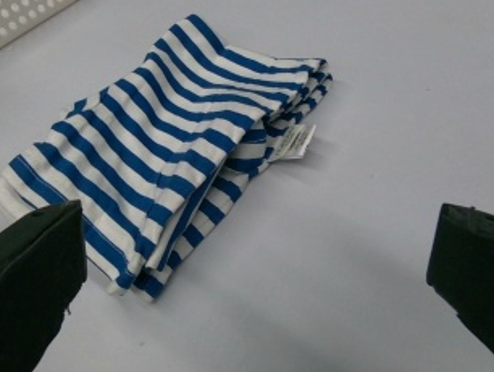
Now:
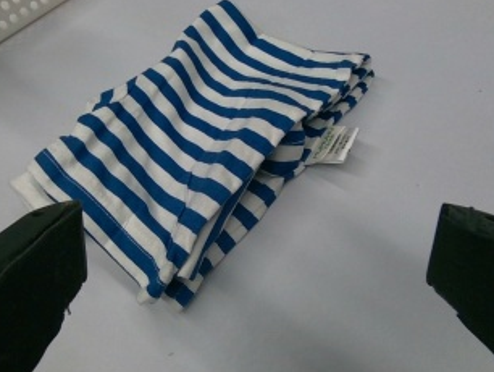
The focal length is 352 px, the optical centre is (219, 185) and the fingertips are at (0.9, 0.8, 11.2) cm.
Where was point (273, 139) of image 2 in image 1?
[235, 137]
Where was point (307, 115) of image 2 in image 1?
[267, 115]
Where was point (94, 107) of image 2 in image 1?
[67, 115]
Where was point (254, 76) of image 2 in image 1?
[221, 83]
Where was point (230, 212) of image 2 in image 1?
[196, 206]
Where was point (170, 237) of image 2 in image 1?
[138, 231]
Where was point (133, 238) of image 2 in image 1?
[104, 235]
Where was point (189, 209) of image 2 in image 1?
[157, 204]
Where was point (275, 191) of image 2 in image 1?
[240, 187]
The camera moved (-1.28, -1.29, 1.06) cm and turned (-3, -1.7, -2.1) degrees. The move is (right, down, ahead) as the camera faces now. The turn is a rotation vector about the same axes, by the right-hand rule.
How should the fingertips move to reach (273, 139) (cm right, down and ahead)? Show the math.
In image 1: (235, 137)
Lens distortion: small
With the camera's turn undone = (235, 137) rotated by (3, 1.7, 2.1) degrees = (248, 119)
Disparity in x = 248 - 273 = -25 px
Pixels from centre = 248 - 219 = 29 px
Depth = (focal length · move right - pixels from centre · move ahead) / disparity = (352 · (-1.28) - 29 · 1.06) / (-25) = (-450.56 - 30.74) / (-25) = -481.3 / (-25) = 19.3 cm
Right of the camera = (x - centre x) · depth / focal length = (273 - 219) · 19.3 / 352 = 3.0 cm
Down from the camera = (y - centre y) · depth / focal length = (139 - 185) · 19.3 / 352 = -2.5 cm
From the fingertips = (right, down, depth) - fingertips = (3.0, -2.5, 19.3) - (0.9, 0.8, 11.2) = (2.1, -3.3, 8.1) cm
Between the fingers? no
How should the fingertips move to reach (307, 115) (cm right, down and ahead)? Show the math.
In image 1: (267, 115)
Lens distortion: small
With the camera's turn undone = (267, 115) rotated by (3, 1.7, 2.1) degrees = (281, 97)
Disparity in x = 281 - 307 = -26 px
Pixels from centre = 281 - 219 = 62 px
Depth = (focal length · move right - pixels from centre · move ahead) / disparity = (352 · (-1.28) - 62 · 1.06) / (-26) = (-450.56 - 65.72) / (-26) = -516.28 / (-26) = 19.9 cm
Right of the camera = (x - centre x) · depth / focal length = (307 - 219) · 19.9 / 352 = 5.0 cm
Down from the camera = (y - centre y) · depth / focal length = (115 - 185) · 19.9 / 352 = -4.0 cm
From the fingertips = (right, down, depth) - fingertips = (5.0, -4.0, 19.9) - (0.9, 0.8, 11.2) = (4.1, -4.8, 8.7) cm
Between the fingers? no
